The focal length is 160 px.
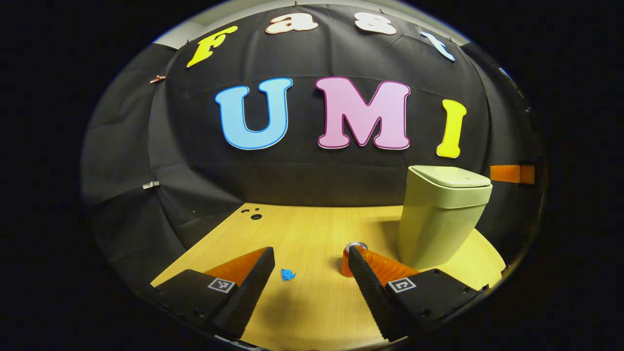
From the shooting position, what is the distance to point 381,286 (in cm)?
7.4

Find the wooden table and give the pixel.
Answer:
(312, 312)

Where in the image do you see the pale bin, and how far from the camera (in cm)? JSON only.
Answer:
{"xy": [441, 219], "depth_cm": 22.4}

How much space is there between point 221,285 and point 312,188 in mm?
604

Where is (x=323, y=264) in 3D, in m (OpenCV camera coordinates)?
(0.036, 0.272, 0.389)

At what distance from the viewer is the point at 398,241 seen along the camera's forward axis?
1.356 ft

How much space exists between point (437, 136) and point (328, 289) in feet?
2.340

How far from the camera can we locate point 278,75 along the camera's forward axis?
0.461 metres

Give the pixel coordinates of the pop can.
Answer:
[344, 263]

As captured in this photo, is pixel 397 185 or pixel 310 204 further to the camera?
pixel 310 204

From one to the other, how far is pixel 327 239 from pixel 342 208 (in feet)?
0.769

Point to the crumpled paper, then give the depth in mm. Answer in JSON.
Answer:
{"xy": [288, 275], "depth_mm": 345}

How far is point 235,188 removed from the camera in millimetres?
702

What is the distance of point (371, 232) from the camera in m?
0.515

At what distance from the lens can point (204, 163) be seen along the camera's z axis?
63.1 centimetres

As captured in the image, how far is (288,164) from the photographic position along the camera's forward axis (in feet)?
2.018

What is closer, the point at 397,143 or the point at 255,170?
the point at 397,143

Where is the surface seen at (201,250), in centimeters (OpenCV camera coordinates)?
(-39.4, 28.1, 40.1)

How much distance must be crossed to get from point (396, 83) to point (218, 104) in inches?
28.85

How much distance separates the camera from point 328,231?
546 millimetres

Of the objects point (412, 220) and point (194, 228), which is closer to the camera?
point (412, 220)
